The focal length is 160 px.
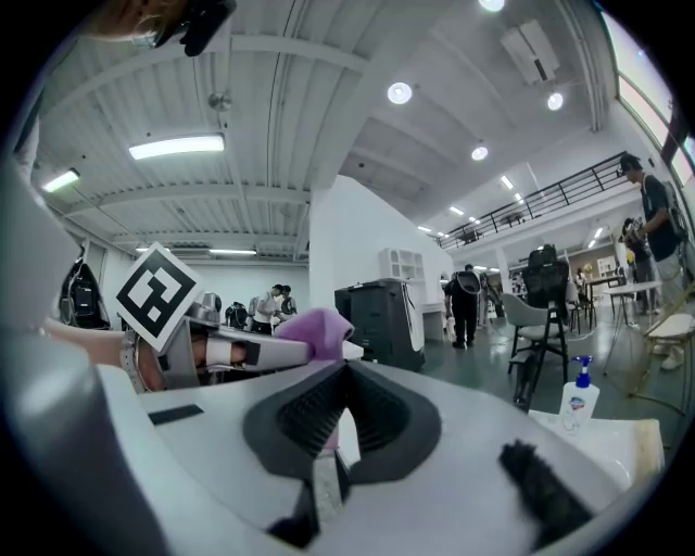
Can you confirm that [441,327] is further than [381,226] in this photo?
No

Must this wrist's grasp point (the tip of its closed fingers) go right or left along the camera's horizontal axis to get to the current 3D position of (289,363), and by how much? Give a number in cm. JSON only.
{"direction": "left", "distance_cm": 5.3}

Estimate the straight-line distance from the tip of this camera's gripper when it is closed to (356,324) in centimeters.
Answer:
165.2

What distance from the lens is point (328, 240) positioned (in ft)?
6.203

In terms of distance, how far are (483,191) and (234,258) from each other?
28.466 feet

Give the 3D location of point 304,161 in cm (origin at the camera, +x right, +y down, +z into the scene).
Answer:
(-59.3, -150.4, 175.9)

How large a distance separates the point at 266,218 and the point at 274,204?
1.708ft

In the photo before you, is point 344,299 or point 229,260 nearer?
point 344,299

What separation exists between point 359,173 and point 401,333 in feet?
20.487

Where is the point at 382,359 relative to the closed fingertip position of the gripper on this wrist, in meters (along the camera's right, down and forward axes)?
(0.298, 0.693, 1.307)

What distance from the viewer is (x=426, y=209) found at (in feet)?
21.513

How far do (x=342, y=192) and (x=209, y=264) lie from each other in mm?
3626

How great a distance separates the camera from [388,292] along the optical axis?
1.535 metres

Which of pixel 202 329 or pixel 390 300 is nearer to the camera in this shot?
pixel 202 329

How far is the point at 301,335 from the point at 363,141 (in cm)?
612.0

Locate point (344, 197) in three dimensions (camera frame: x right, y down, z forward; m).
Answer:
(-0.133, -1.645, 3.032)

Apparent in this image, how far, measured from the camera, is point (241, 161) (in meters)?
1.545

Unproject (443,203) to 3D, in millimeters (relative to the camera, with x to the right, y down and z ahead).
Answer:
(3780, -3133, 5825)

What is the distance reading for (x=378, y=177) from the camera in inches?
235.47

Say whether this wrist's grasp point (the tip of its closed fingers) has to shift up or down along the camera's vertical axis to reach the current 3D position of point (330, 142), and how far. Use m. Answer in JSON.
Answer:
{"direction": "up", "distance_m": 1.438}

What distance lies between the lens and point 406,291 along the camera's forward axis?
1.711 meters

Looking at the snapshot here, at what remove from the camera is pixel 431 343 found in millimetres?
2685

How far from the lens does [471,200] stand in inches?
213.25

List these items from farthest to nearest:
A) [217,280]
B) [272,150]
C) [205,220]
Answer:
[217,280], [205,220], [272,150]

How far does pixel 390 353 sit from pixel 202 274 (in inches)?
174.90

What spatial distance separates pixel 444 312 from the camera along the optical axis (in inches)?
120.31

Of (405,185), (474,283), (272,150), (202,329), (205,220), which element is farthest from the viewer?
(405,185)
